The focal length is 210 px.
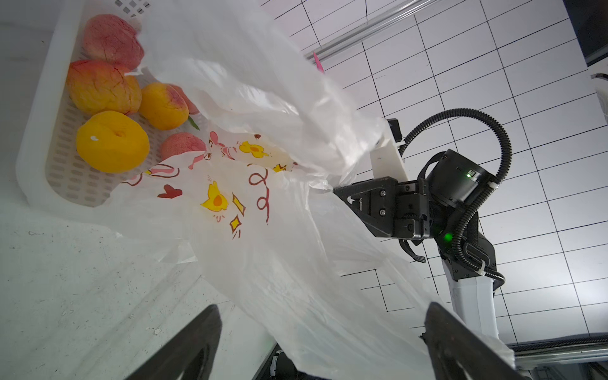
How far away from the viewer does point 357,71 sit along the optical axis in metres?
0.716

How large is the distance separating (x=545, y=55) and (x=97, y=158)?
989 mm

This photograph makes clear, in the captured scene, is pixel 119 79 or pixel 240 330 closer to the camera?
pixel 119 79

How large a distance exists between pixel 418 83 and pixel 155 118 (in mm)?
696

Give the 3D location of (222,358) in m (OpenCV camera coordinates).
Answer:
(-0.165, 0.280, 0.380)

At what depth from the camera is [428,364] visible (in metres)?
0.122

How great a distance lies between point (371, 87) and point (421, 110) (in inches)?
6.73

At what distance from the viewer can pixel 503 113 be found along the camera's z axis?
60.4cm

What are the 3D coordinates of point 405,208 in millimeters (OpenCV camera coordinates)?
(104, 19, 246)

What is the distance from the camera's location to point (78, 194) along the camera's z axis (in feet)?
0.861

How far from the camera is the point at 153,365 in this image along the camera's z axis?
0.206 ft

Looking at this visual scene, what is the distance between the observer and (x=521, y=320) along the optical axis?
2.023ft

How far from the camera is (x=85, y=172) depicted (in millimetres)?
276

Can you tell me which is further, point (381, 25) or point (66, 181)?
point (381, 25)

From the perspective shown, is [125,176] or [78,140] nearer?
[78,140]

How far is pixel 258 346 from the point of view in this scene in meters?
0.473

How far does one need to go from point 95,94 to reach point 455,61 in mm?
822

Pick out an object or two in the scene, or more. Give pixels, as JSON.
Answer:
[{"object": "basket", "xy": [36, 132]}]
